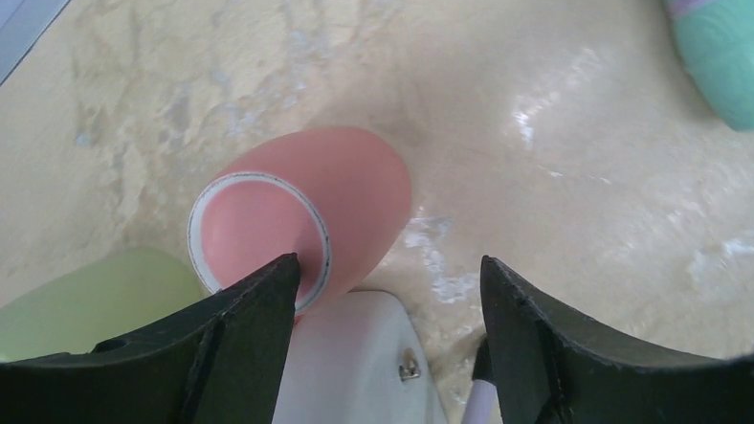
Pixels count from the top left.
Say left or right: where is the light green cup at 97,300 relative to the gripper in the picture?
Left
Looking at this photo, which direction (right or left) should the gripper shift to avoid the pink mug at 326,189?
Right
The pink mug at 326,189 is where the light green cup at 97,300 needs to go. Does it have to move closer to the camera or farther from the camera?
Closer
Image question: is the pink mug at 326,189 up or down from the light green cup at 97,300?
Up
